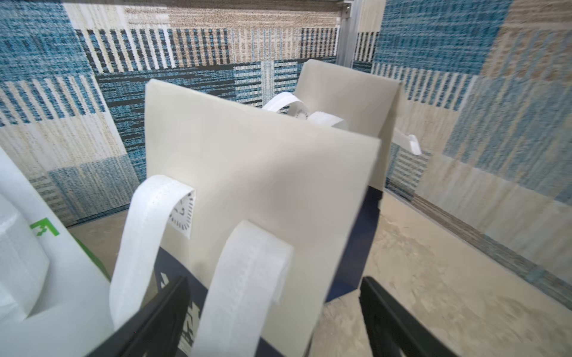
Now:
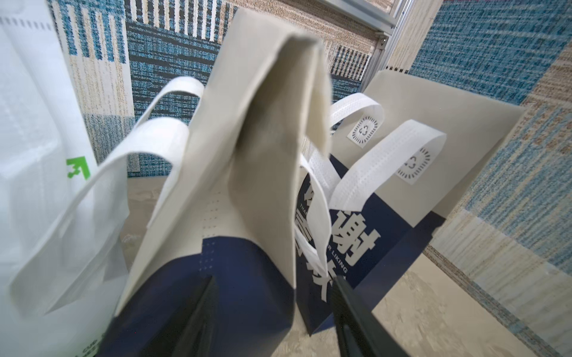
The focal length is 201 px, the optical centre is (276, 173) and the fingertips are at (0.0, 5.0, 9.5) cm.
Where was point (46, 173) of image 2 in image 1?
[14, 238]
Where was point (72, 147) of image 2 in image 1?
[32, 214]
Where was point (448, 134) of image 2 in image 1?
[347, 117]
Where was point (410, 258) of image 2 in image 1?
[371, 232]
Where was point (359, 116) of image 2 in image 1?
[295, 110]
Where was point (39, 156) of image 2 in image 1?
[4, 229]
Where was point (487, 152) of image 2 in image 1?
[382, 127]
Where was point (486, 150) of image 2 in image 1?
[380, 126]
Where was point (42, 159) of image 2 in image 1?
[7, 231]
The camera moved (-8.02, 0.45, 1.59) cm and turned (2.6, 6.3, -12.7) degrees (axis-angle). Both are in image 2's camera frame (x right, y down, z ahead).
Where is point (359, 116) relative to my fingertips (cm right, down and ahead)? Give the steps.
In image 1: (295, 110)
Lens distortion: small
With the camera's turn undone = (295, 110) rotated by (-2.6, -6.3, 12.7) degrees = (285, 123)
Shift in x = 285 − 359 = -74 px
Pixels from centre = 285 − 276 = 9 px
Depth = (focal length × move right − pixels from centre × move ahead) / shift = (201 × (-8.02) − 9 × 1.59) / (-74) = (-1612.02 − 14.31) / (-74) = -1626.33 / (-74) = 22.0 cm
Right of the camera ≈ 9.1 cm
Down from the camera ≈ -5.9 cm
From the fingertips = (right, down, depth) − fingertips = (9.1, -5.9, 22.0) − (0.0, 5.0, 9.5) = (9.1, -10.9, 12.5) cm
Between the fingers? no
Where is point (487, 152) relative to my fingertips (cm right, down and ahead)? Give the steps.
In image 1: (382, 127)
Lens distortion: small
With the camera's turn undone = (382, 127) rotated by (-2.6, -6.3, 12.7) degrees = (361, 159)
Shift in x = 361 − 487 = -126 px
Pixels from centre = 361 − 276 = 85 px
Depth = (focal length × move right − pixels from centre × move ahead) / shift = (201 × (-8.02) − 85 × 1.59) / (-126) = (-1612.02 − 135.15) / (-126) = -1747.17 / (-126) = 13.9 cm
Right of the camera = (x − centre x) × depth / focal length = (487 − 276) × 13.9 / 201 = 14.6 cm
Down from the camera = (y − centre y) × depth / focal length = (152 − 173) × 13.9 / 201 = -1.5 cm
From the fingertips = (right, down, depth) − fingertips = (14.6, -1.5, 13.9) − (0.0, 5.0, 9.5) = (14.6, -6.5, 4.4) cm
Between the fingers? no
